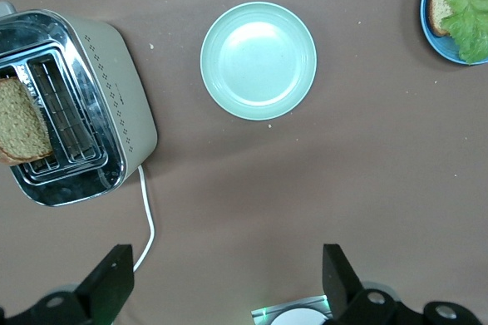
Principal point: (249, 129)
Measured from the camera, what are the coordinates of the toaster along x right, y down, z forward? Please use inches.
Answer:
[-8.5, -3.1, 15.6]
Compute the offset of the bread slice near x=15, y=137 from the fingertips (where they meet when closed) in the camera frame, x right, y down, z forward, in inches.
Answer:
[-10.9, -2.0, 9.0]
